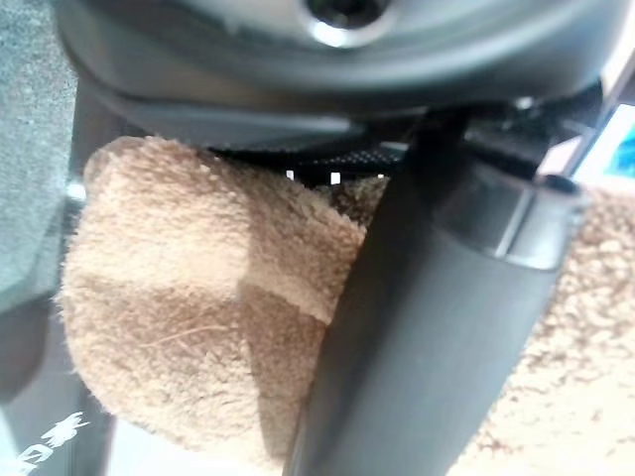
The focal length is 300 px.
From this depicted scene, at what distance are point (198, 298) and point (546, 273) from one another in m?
0.081

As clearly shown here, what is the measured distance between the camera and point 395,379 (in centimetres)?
6.6

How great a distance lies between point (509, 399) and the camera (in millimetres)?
80

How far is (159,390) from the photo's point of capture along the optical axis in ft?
0.271

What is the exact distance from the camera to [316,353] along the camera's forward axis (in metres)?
0.083

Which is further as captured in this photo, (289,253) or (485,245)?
(289,253)

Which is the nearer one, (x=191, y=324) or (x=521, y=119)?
(x=521, y=119)

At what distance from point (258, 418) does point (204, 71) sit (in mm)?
86

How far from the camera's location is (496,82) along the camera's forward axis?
1.87 inches

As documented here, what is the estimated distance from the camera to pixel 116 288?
79mm

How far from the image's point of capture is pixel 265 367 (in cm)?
8.4

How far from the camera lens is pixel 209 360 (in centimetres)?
8.3

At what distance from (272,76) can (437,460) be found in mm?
89

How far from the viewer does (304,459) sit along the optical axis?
0.080m

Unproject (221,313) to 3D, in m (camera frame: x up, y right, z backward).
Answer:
(-0.017, -0.030, -0.082)

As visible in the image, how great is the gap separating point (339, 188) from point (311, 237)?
16 millimetres

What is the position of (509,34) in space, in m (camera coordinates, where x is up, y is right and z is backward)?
(0.030, 0.024, -0.041)

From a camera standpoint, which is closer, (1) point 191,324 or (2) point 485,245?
(2) point 485,245

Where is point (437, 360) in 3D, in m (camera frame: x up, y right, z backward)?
(-0.023, 0.023, -0.064)

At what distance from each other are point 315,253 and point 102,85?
0.175 ft

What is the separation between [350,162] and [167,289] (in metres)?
0.058
